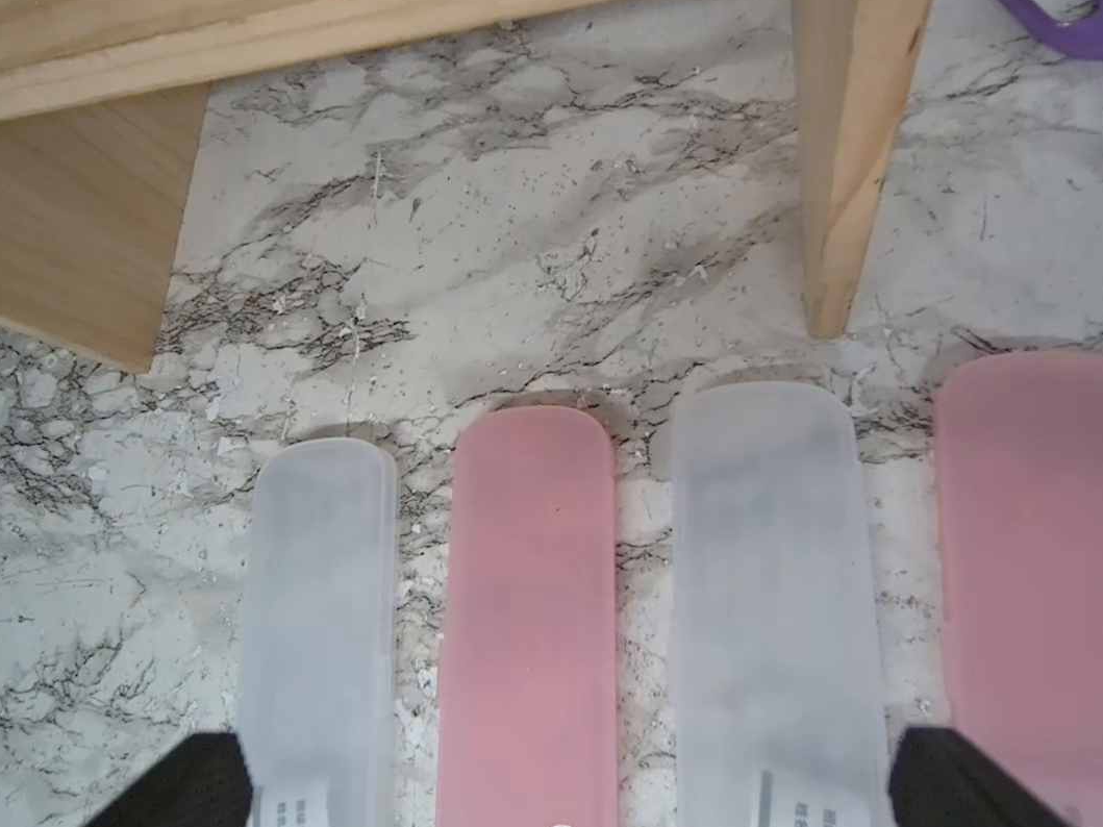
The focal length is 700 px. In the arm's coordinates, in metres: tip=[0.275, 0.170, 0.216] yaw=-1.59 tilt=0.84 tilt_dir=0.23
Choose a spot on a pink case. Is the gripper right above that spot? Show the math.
Pink case: pixel (526, 820)
Going straight down, the gripper lands at: (692, 693)
Error right in the picture ≈ -0.069 m
Error up in the picture ≈ -0.045 m
Picture right, in the arm's axes = (cos(yaw), sin(yaw)) = (cos(-1.59), sin(-1.59)) = (-0.019, -1.000)
Picture up, in the arm's axes = (-sin(yaw), cos(yaw)) = (1.000, -0.019)
Move = error right * picture right + error up * picture up = -0.069 * (-0.019, -1.000) + (-0.045) * (1.000, -0.019) = (-0.044, 0.070) m
New position = tip + move = (0.275, 0.170) + (-0.044, 0.070) = (0.231, 0.240) m
Distance to move = sqrt((-0.044)^2 + 0.070^2) = 0.083 m
Lined up (within 0.02 m)? 0.083 >= 0.02, so no
